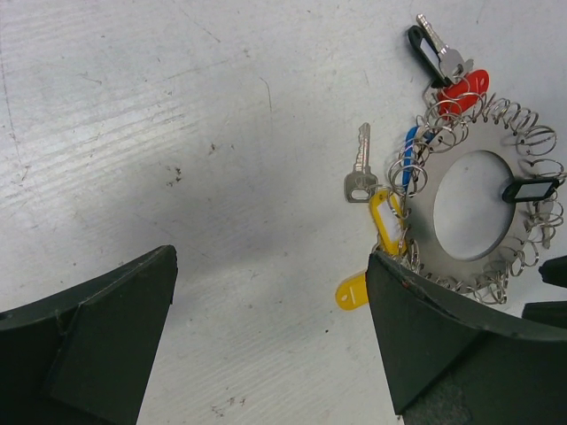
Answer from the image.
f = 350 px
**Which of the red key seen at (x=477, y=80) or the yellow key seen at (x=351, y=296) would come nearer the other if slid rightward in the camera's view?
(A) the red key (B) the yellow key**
B

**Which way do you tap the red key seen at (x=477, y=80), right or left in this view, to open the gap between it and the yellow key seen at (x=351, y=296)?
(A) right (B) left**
A

